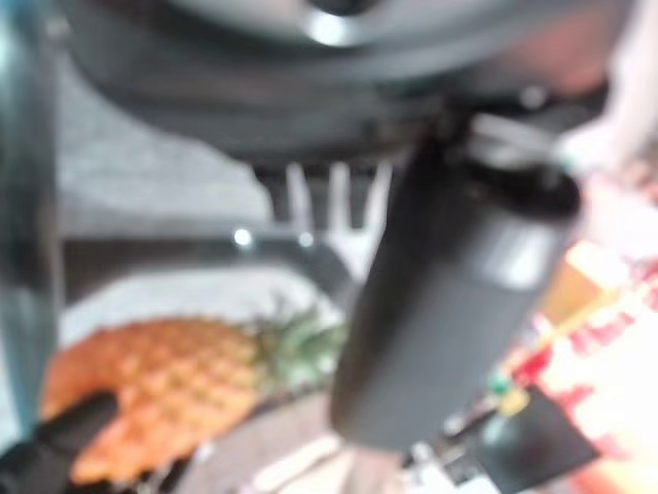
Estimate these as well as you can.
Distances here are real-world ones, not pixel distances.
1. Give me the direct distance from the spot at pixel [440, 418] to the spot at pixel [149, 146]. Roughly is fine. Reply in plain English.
Just about 214 mm.
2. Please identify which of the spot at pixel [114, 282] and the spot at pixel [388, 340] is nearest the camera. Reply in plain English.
That would be the spot at pixel [388, 340].
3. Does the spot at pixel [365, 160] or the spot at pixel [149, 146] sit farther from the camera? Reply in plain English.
The spot at pixel [149, 146] is the more distant one.
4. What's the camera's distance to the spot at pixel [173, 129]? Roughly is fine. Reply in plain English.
67 mm or so.
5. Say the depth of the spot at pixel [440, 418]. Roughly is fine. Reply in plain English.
Close to 82 mm.
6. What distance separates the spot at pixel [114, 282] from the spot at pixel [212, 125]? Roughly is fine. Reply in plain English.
The distance is about 217 mm.
